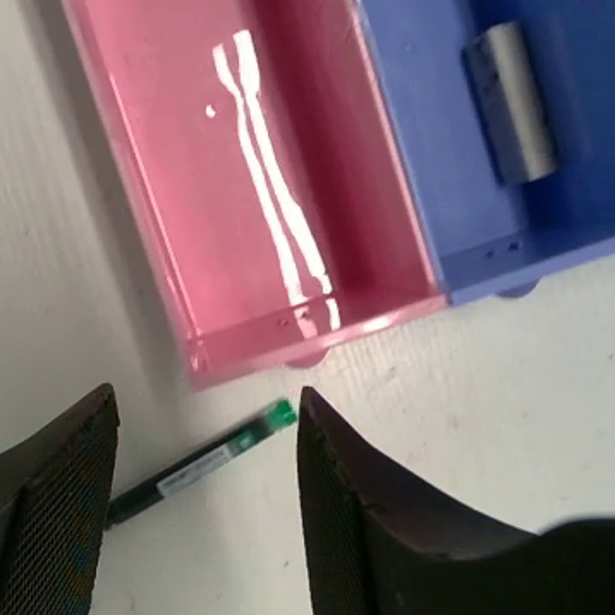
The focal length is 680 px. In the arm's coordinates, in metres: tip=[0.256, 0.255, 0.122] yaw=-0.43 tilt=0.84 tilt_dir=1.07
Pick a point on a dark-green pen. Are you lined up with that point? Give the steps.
Dark-green pen: pixel (200, 461)
Where the gripper would land, going straight down: (202, 382)
Error right in the image ≈ 0.001 m
Error up in the image ≈ -0.039 m
Image right, in the arm's axes = (cos(yaw), sin(yaw)) = (cos(-0.43), sin(-0.43)) = (0.909, -0.417)
Image up, in the arm's axes = (-sin(yaw), cos(yaw)) = (0.417, 0.909)
Move = error right × image right + error up × image up = 0.001 × (0.909, -0.417) + (-0.039) × (0.417, 0.909) = (-0.015, -0.036) m
Target = tip + move = (0.256, 0.255) + (-0.015, -0.036) = (0.241, 0.219) m
Distance to move = √((-0.015)² + (-0.036)²) = 0.039 m
Lined up (within 0.02 m)? 0.039 ≥ 0.02, so no
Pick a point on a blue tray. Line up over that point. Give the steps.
Blue tray: pixel (423, 112)
Where the gripper would land, going straight down: (202, 382)
Error right in the image ≈ 0.084 m
Error up in the image ≈ 0.092 m
Image right, in the arm's axes = (cos(yaw), sin(yaw)) = (cos(-0.43), sin(-0.43)) = (0.909, -0.417)
Image up, in the arm's axes = (-sin(yaw), cos(yaw)) = (0.417, 0.909)
Move = error right × image right + error up × image up = 0.084 × (0.909, -0.417) + 0.092 × (0.417, 0.909) = (0.115, 0.049) m
Target = tip + move = (0.256, 0.255) + (0.115, 0.049) = (0.371, 0.304) m
Distance to move = √(0.115² + 0.049²) = 0.125 m
Lined up to begin with (within 0.02 m)? 0.125 ≥ 0.02, so no
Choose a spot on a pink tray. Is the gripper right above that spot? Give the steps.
Pink tray: pixel (200, 164)
Where the gripper would land, going straight down: (202, 382)
Error right in the image ≈ 0.001 m
Error up in the image ≈ 0.072 m
Image right, in the arm's axes = (cos(yaw), sin(yaw)) = (cos(-0.43), sin(-0.43)) = (0.909, -0.417)
Image up, in the arm's axes = (-sin(yaw), cos(yaw)) = (0.417, 0.909)
Move = error right × image right + error up × image up = 0.001 × (0.909, -0.417) + 0.072 × (0.417, 0.909) = (0.031, 0.065) m
Target = tip + move = (0.256, 0.255) + (0.031, 0.065) = (0.287, 0.320) m
Distance to move = √(0.031² + 0.065²) = 0.072 m
Lined up (within 0.02 m)? 0.072 ≥ 0.02, so no
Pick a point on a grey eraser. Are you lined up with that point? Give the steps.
Grey eraser: pixel (505, 97)
Where the gripper would land, going straight down: (202, 382)
Error right in the image ≈ 0.107 m
Error up in the image ≈ 0.093 m
Image right, in the arm's axes = (cos(yaw), sin(yaw)) = (cos(-0.43), sin(-0.43)) = (0.909, -0.417)
Image up, in the arm's axes = (-sin(yaw), cos(yaw)) = (0.417, 0.909)
Move = error right × image right + error up × image up = 0.107 × (0.909, -0.417) + 0.093 × (0.417, 0.909) = (0.136, 0.040) m
Target = tip + move = (0.256, 0.255) + (0.136, 0.040) = (0.392, 0.295) m
Distance to move = √(0.136² + 0.040²) = 0.142 m
Lined up (within 0.02 m)? 0.142 ≥ 0.02, so no
